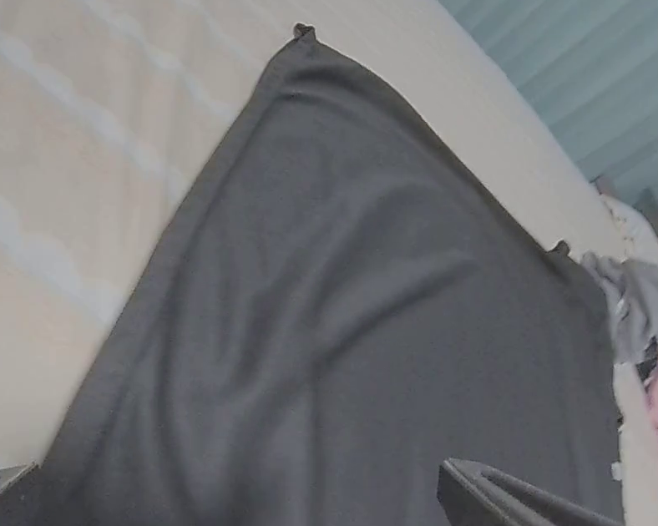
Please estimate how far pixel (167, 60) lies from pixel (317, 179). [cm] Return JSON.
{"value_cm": 12.3}
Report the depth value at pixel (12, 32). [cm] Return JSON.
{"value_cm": 17.0}
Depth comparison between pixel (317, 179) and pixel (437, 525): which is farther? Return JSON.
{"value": "pixel (317, 179)"}
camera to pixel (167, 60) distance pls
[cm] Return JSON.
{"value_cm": 24.2}
